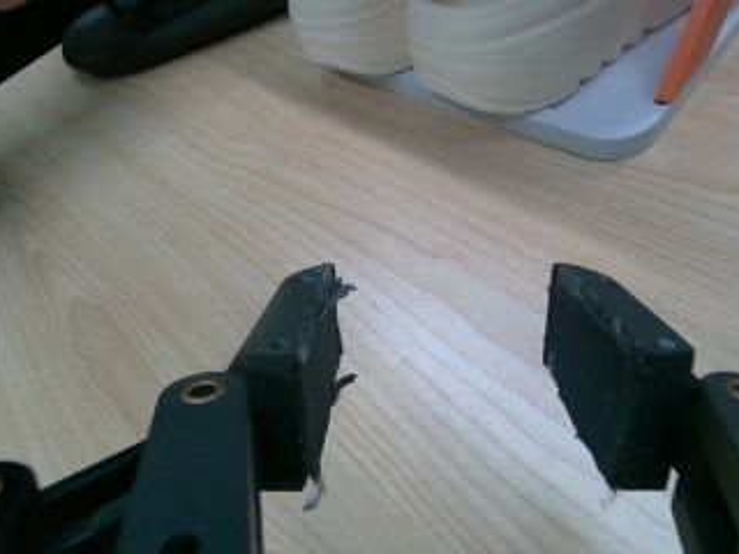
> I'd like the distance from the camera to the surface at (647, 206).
The camera is 19.9 centimetres from the surface at (647, 206).
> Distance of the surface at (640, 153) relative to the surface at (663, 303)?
Roughly 7.7 centimetres in a straight line.
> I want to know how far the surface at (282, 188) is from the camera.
I'd say 27.4 centimetres.
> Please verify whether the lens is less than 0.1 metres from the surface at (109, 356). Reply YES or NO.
NO
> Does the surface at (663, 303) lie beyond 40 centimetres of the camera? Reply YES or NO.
NO
